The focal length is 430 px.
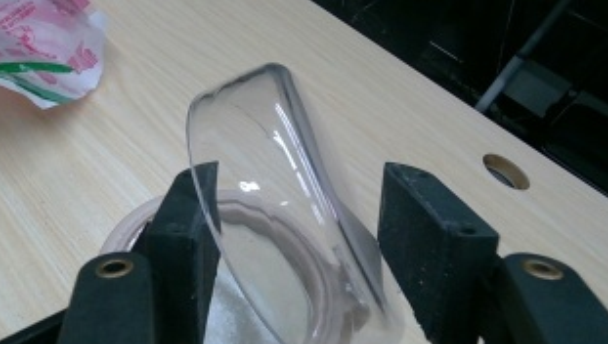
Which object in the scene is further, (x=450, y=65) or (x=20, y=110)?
(x=450, y=65)

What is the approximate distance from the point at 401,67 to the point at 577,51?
1208mm

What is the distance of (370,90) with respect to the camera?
45.6 centimetres

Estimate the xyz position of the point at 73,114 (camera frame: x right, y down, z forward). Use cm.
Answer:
(-16.1, -4.0, 28.1)

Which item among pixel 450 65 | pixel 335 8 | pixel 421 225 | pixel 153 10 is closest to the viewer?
pixel 421 225

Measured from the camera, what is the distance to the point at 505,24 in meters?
1.729

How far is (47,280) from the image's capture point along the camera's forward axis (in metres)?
0.198

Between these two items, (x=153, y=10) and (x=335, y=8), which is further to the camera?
(x=335, y=8)

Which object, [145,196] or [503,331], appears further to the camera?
[145,196]

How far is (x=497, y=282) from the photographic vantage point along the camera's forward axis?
0.073 metres

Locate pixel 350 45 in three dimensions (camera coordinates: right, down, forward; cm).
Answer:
(5.6, -15.4, 52.4)

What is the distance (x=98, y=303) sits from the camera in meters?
0.057

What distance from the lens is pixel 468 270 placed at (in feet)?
0.251

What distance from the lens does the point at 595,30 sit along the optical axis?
4.556 ft

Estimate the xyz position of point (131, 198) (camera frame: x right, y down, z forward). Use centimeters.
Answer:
(-10.5, 1.6, 25.0)

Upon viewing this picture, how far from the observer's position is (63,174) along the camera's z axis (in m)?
0.244

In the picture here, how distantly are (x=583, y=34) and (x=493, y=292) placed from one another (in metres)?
1.639

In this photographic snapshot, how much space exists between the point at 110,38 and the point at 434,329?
0.369 metres

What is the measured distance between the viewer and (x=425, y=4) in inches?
67.74

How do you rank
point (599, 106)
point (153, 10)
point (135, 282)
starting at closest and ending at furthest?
point (135, 282) < point (153, 10) < point (599, 106)

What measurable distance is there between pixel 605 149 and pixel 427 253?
47.10 inches

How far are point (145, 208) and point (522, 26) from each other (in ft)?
6.060

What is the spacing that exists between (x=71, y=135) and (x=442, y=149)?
0.326 meters
